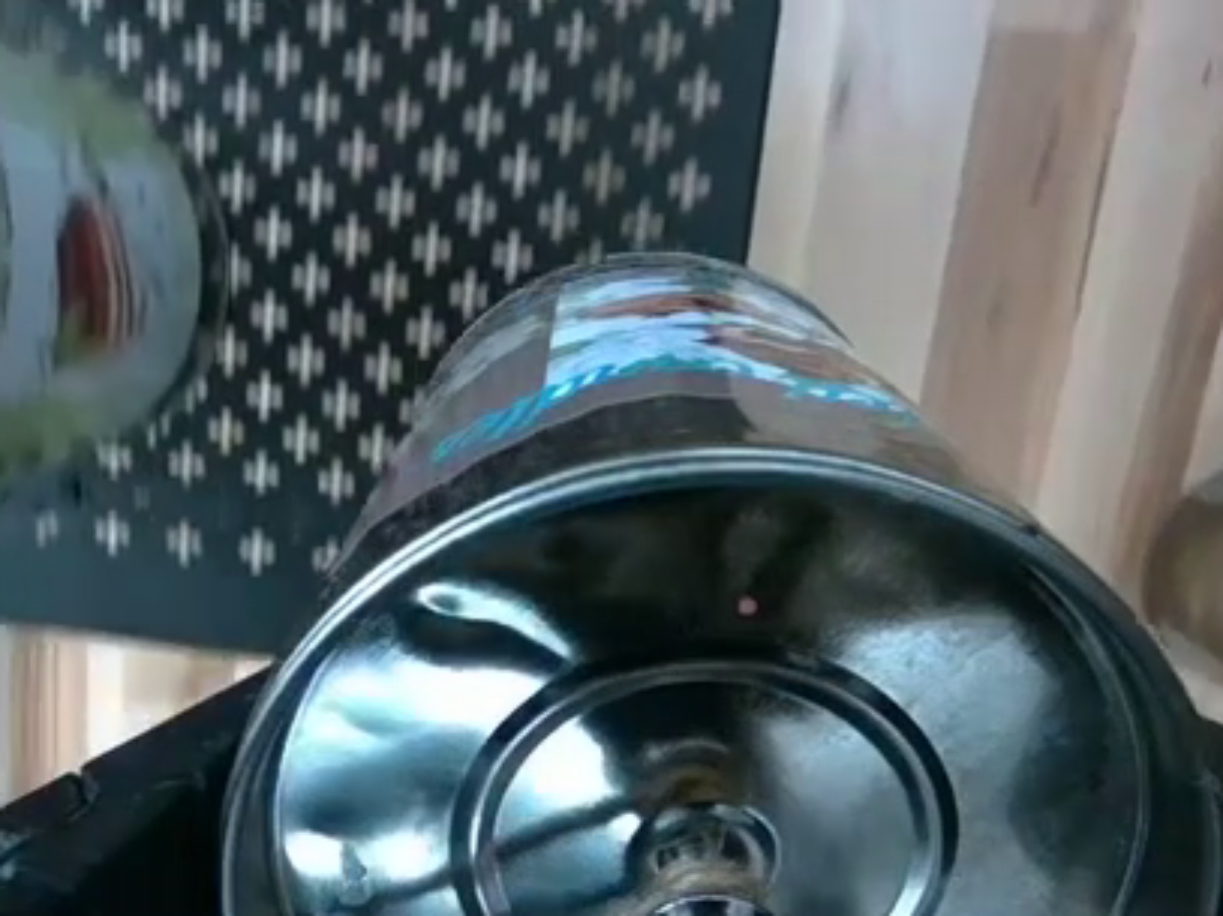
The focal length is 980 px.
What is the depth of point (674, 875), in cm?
7.0
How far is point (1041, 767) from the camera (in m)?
0.075
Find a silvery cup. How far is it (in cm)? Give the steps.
Position in the image: (719, 677)
Opposite edges: (280, 666), (1170, 666)
Size in the image = 1170 − 280 = 890 px
Actual size ≈ 6.4 cm
Depth = focal length × actual size ÷ size in the image = 980 × 6.4 ÷ 890 = 7.0 cm
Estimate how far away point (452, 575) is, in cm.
6.8
